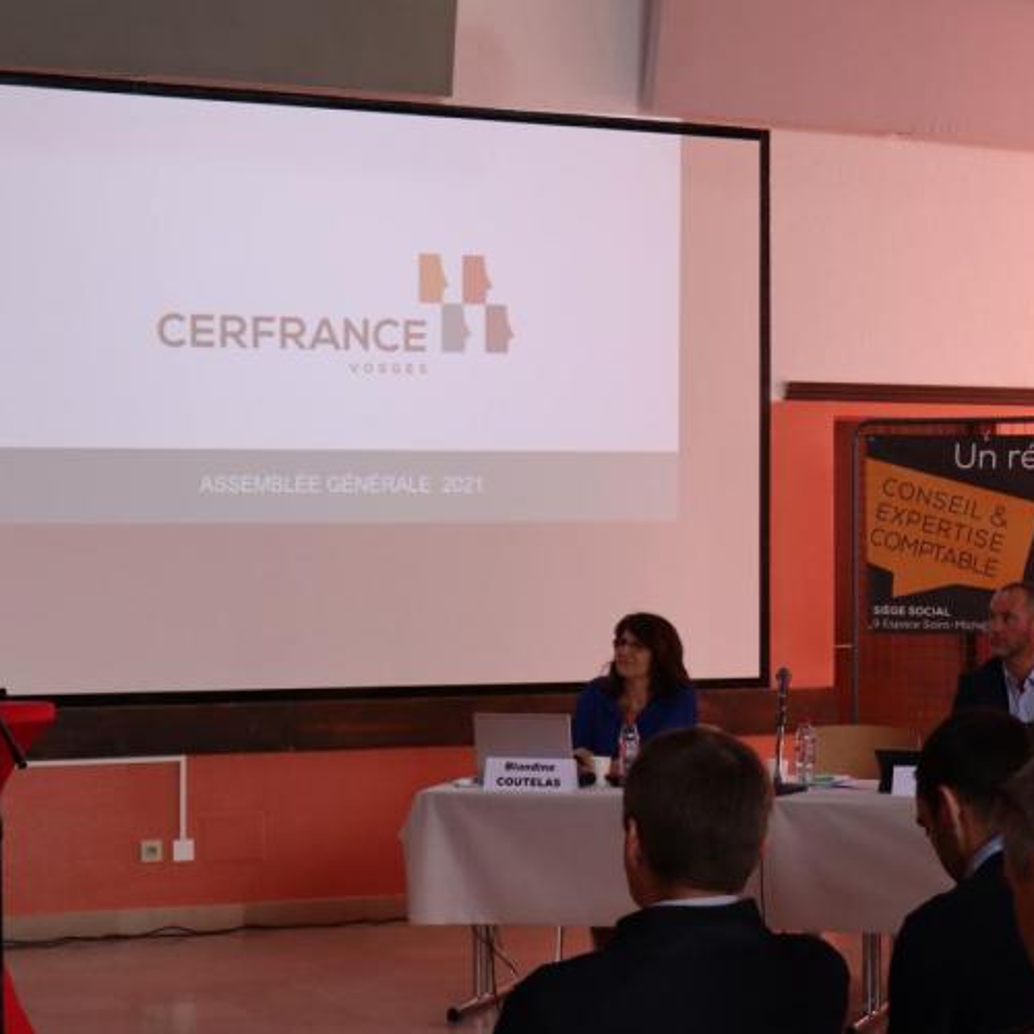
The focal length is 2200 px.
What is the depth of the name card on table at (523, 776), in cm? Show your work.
Endpoints: (480, 774), (578, 775)
Real span ~ 25.8 cm
Span in the image = sqrt((578 - 480)**2 + (775 - 774)**2) = 98 px
Depth = focal length * real span / span in the image = 2200 * 25.8 / 98 = 579.2 cm
